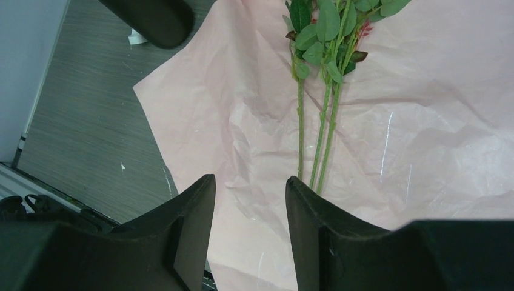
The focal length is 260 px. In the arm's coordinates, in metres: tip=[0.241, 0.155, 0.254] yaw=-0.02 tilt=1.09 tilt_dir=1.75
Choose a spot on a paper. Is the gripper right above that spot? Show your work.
Paper: pixel (422, 163)
Going straight down, the gripper lands at: (311, 190)
Offset right in the image ≈ 0.139 m
Offset up in the image ≈ 0.031 m
Image right, in the arm's axes = (cos(yaw), sin(yaw)) = (cos(-0.02), sin(-0.02)) = (1.000, -0.020)
Image up, in the arm's axes = (-sin(yaw), cos(yaw)) = (0.020, 1.000)
Move = offset right × image right + offset up × image up = 0.139 × (1.000, -0.020) + 0.031 × (0.020, 1.000) = (0.140, 0.028) m
Target = tip + move = (0.241, 0.155) + (0.140, 0.028) = (0.381, 0.183) m
Distance to move = √(0.140² + 0.028²) = 0.143 m
Lined up (within 0.02 m)? 0.143 ≥ 0.02, so no
